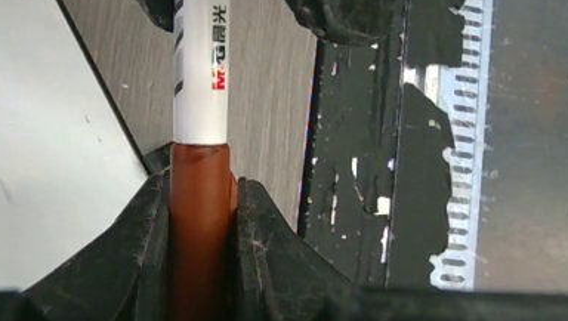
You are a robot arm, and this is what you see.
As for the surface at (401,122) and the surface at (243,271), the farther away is the surface at (401,122).
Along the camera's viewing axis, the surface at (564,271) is 49.5 centimeters out.
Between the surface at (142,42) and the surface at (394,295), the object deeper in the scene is the surface at (142,42).
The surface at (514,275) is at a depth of 48.4 centimeters.
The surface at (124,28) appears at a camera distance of 41.6 centimeters.
